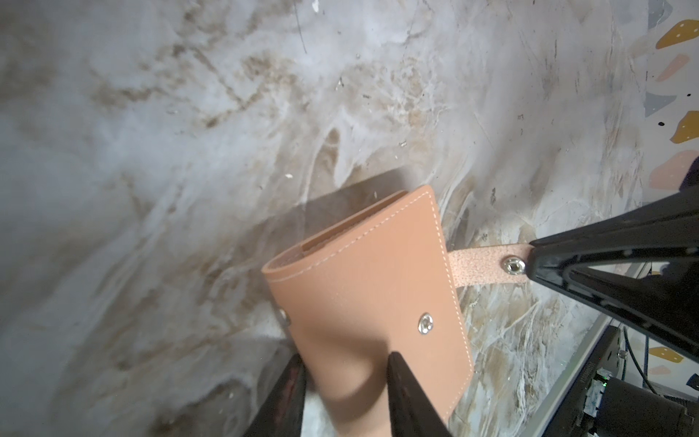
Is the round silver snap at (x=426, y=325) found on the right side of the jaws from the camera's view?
Yep
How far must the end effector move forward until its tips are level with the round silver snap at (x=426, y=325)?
About 1.8cm
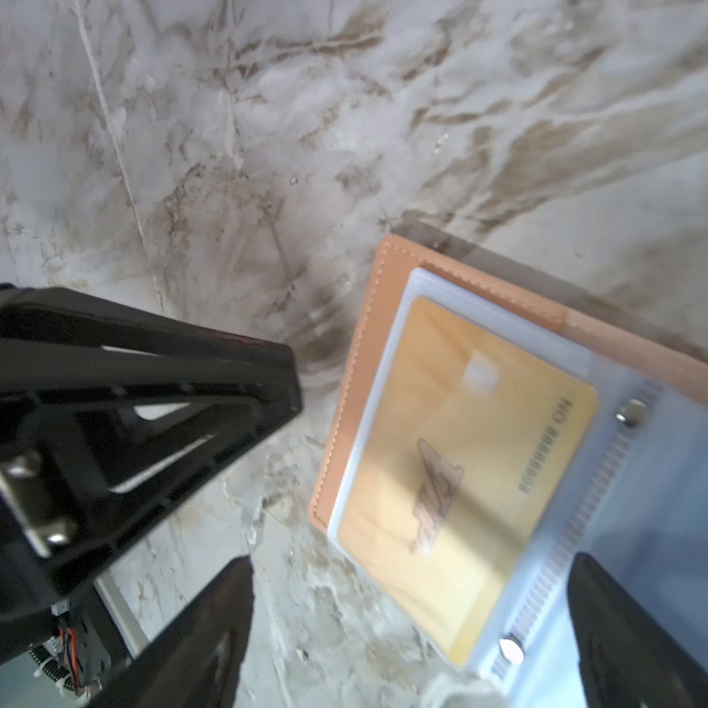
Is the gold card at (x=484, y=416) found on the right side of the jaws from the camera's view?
Yep
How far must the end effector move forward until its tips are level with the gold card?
About 2.5cm
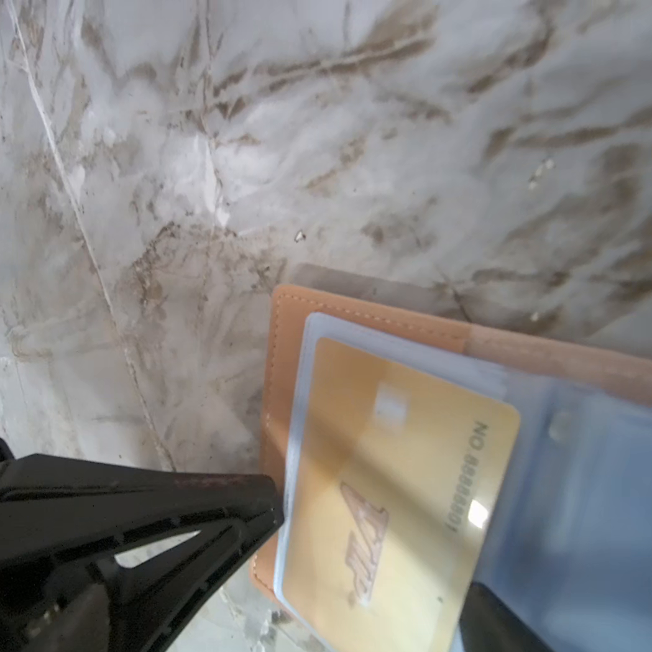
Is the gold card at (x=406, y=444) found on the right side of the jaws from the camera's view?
Yep
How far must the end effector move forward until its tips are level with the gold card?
About 1.9cm
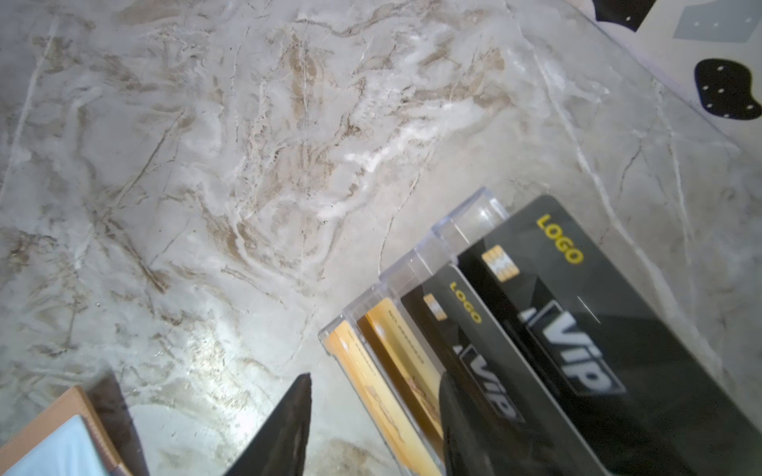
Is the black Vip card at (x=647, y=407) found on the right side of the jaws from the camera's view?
Yep
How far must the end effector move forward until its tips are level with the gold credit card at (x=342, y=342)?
About 4.4cm
